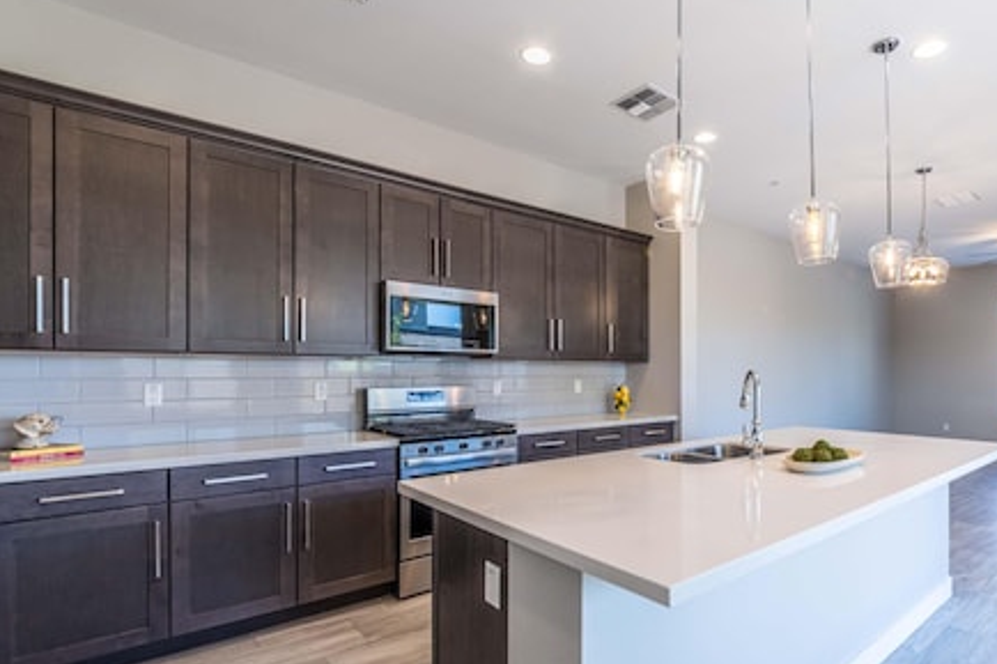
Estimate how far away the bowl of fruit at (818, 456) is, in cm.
222.1
